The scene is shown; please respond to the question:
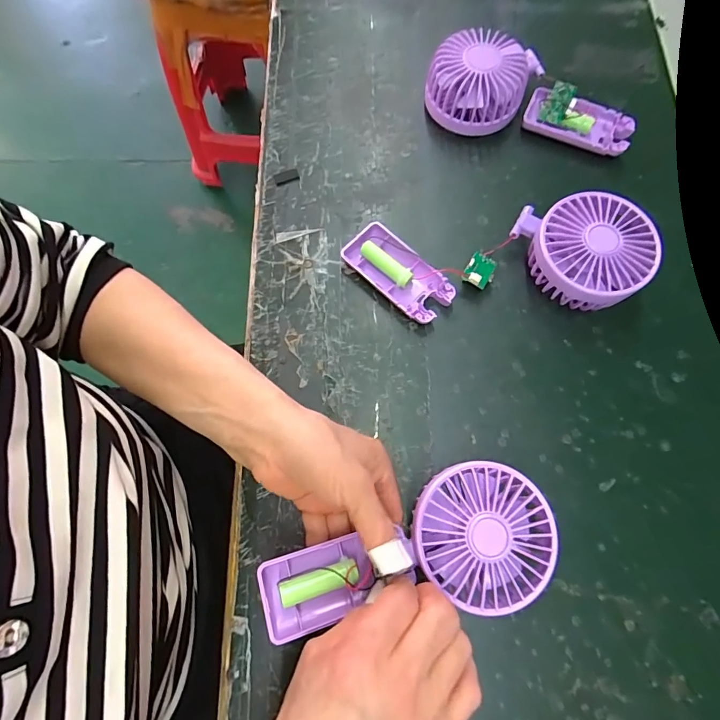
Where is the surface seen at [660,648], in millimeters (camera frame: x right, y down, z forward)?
(199, 191, 279)

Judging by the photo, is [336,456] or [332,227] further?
[332,227]

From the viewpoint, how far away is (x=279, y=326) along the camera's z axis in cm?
34.2

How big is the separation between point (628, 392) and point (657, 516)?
3.55 inches

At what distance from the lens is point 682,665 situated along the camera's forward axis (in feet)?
0.908

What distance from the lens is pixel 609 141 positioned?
0.381m

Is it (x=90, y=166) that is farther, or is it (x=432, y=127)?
(x=90, y=166)

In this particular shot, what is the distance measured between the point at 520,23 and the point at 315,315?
0.388m

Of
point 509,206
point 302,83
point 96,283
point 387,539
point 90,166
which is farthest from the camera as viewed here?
point 90,166

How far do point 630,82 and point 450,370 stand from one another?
0.351 meters

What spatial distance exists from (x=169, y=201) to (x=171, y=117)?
1.031ft

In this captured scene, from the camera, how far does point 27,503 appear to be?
7.12 inches

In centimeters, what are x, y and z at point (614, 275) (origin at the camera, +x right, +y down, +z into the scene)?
(18.9, -6.3, 31.2)

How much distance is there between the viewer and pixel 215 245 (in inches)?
47.62

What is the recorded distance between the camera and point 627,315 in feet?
1.118

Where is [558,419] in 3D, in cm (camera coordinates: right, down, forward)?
(15.0, 4.5, 31.9)

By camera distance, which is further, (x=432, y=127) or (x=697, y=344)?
(x=432, y=127)

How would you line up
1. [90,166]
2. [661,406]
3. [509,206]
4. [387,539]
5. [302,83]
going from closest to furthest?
[387,539] < [661,406] < [509,206] < [302,83] < [90,166]

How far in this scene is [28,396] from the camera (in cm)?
19.7

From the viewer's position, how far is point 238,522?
0.985ft

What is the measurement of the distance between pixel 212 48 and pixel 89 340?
4.320 ft

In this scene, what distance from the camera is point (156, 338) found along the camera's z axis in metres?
0.270

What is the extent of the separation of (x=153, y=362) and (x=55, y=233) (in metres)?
0.102
